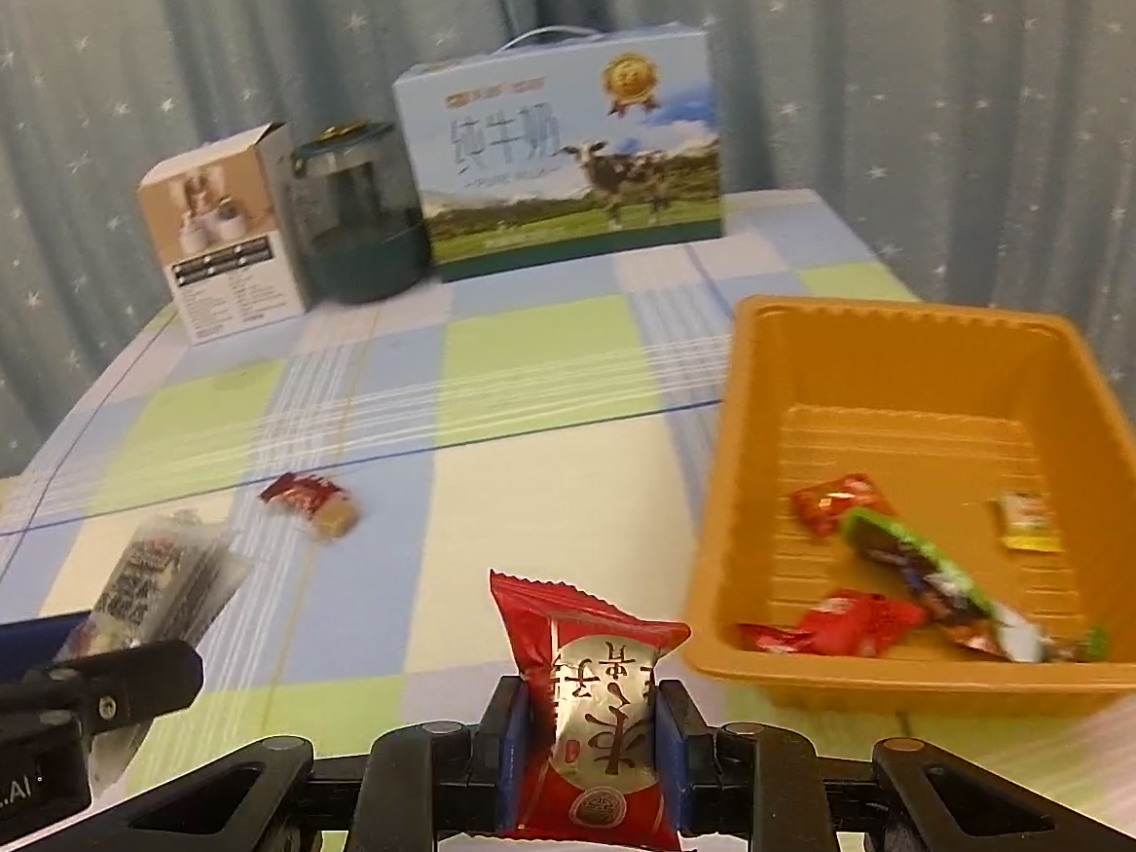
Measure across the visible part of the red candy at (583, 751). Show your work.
Actual span ≈ 4.8 cm
Edge pixels: (580, 839), (590, 596)
Apparent span = √((590 - 580)² + (839 - 596)²) = 243 px
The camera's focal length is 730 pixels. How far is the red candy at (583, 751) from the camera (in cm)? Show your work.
Distance = focal length × actual span / apparent span = 730 × 4.8 / 243 = 14.4 cm
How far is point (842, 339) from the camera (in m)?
0.41
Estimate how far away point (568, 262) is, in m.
0.64
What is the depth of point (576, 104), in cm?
55.4
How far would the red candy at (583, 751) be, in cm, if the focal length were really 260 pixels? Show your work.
Distance = focal length × actual span / apparent span = 260 × 4.8 / 243 = 5.1 cm
